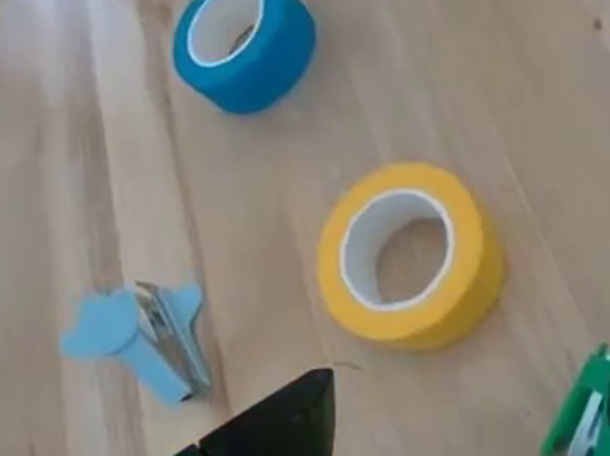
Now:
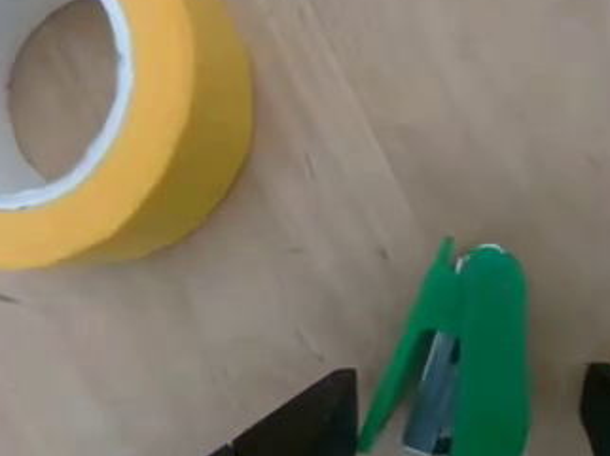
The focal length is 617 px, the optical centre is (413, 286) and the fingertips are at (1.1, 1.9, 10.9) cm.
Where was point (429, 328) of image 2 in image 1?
[588, 388]
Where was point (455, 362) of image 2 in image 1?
[601, 410]
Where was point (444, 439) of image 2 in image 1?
[590, 455]
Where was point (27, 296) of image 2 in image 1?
[368, 367]
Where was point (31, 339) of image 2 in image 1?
[366, 390]
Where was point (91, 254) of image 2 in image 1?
[416, 339]
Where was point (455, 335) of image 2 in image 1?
[603, 395]
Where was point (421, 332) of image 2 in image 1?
[583, 390]
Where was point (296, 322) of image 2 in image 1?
[516, 388]
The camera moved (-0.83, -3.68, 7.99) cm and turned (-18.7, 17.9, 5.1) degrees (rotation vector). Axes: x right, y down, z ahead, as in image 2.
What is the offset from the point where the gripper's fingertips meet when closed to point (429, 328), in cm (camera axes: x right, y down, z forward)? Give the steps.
Same point in image 1: (588, 388)
Lens distortion: small
Corrected for the turn = (588, 388) rotated by (18.7, -17.9, -5.1) degrees = (389, 176)
Disparity in y = 176 − 328 = -152 px
Pixels from centre = 176 − 286 = -110 px
Depth = (focal length × move down − pixels from centre × move ahead) ÷ disparity = (617 × (-3.68) − (-110) × 7.99) ÷ (-152) = (-2270.56 − (-878.9)) ÷ (-152) = -1391.66 ÷ (-152) = 9.2 cm
Right of the camera = (x − centre x) × depth ÷ focal length = (429 − 413) × 9.2 ÷ 617 = 0.2 cm
Down from the camera = (y − centre y) × depth ÷ focal length = (328 − 286) × 9.2 ÷ 617 = 0.6 cm
Offset = (right, down, depth) − fingertips = (0.2, 0.6, 9.2) − (1.1, 1.9, 10.9) = (-0.9, -1.3, -1.7) cm
Is that point where the fingertips would close? maybe
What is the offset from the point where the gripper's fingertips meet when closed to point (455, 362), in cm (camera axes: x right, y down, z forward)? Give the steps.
Same point in image 1: (601, 410)
Lens distortion: small
Corrected for the turn = (601, 410) rotated by (18.7, -17.9, -5.1) degrees = (401, 196)
Disparity in y = 196 − 362 = -166 px
Pixels from centre = 196 − 286 = -90 px
Depth = (focal length × move down − pixels from centre × move ahead) ÷ disparity = (617 × (-3.68) − (-90) × 7.99) ÷ (-166) = (-2270.56 − (-719.1)) ÷ (-166) = -1551.46 ÷ (-166) = 9.3 cm
Right of the camera = (x − centre x) × depth ÷ focal length = (455 − 413) × 9.3 ÷ 617 = 0.6 cm
Down from the camera = (y − centre y) × depth ÷ focal length = (362 − 286) × 9.3 ÷ 617 = 1.1 cm
Offset = (right, down, depth) − fingertips = (0.6, 1.1, 9.3) − (1.1, 1.9, 10.9) = (-0.5, -0.8, -1.6) cm
Is that point where the fingertips would close? maybe
